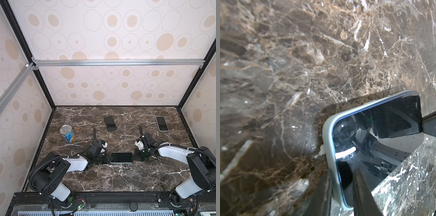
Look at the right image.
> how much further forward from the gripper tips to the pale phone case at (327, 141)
~7 mm
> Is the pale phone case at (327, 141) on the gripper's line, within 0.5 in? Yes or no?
no
